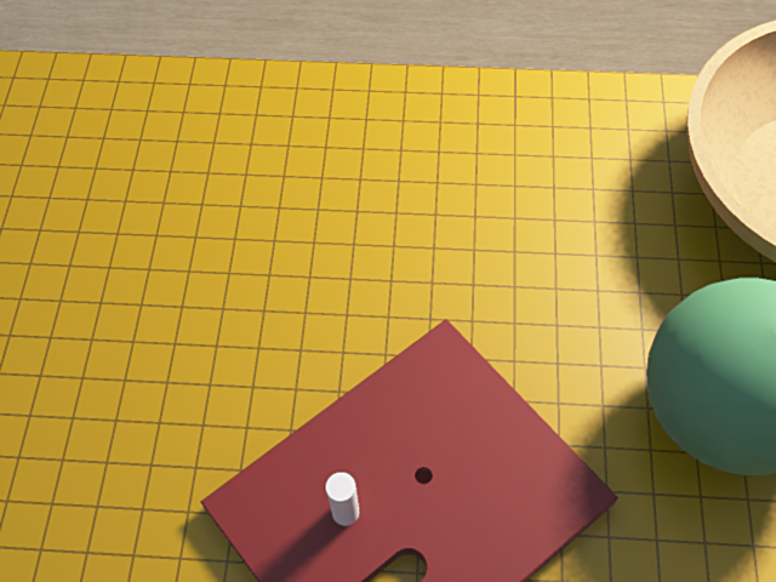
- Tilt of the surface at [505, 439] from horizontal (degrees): 0
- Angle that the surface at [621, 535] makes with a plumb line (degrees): 90
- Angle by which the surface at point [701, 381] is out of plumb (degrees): 40
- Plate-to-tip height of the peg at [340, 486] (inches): 1.1
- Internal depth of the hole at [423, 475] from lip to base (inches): 0.2
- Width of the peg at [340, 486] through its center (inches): 0.4
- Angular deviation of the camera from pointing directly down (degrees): 30
